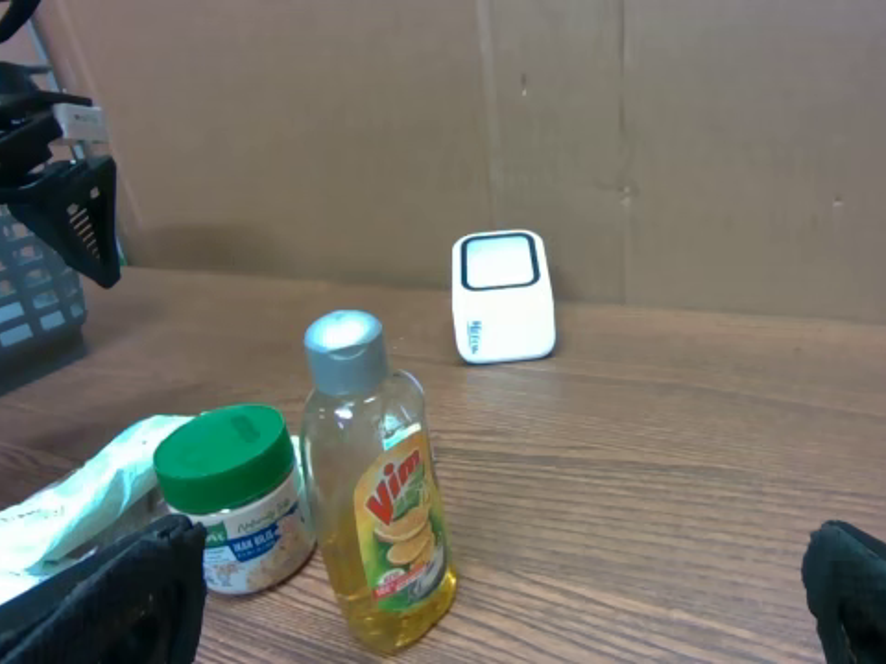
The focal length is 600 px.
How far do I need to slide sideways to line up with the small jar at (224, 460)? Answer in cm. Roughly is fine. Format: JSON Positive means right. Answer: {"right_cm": -15}
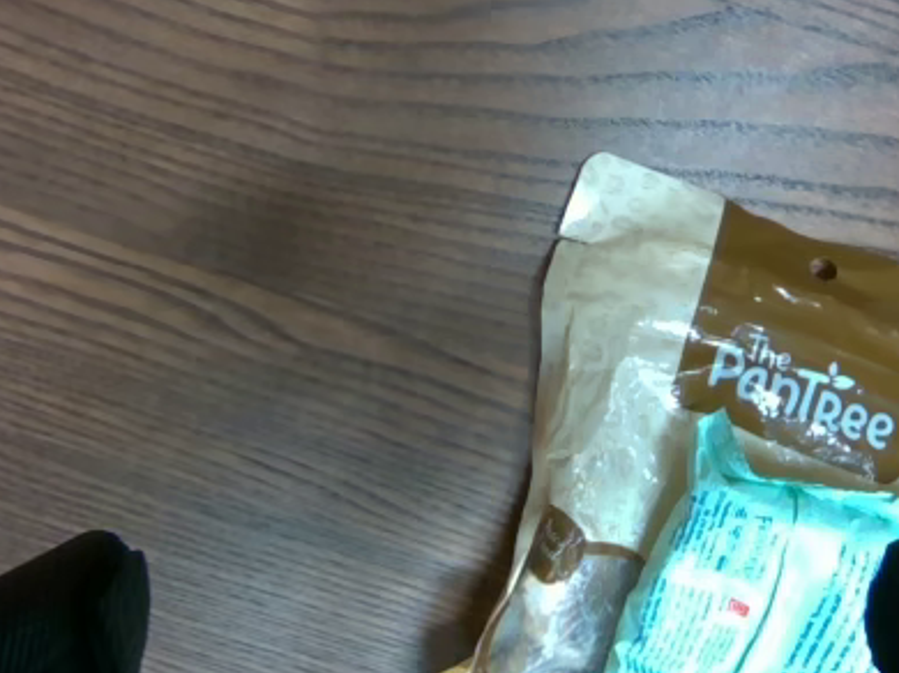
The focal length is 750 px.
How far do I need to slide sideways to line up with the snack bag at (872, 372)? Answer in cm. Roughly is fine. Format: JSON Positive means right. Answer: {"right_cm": 11}
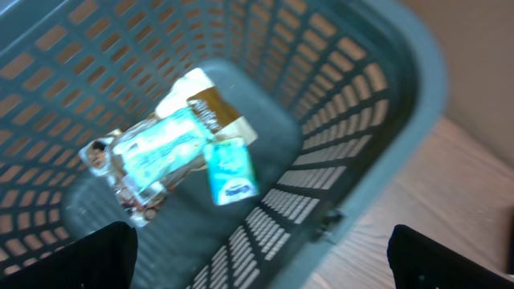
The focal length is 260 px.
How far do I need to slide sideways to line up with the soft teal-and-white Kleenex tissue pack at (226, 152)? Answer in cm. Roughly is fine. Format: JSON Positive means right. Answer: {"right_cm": -4}
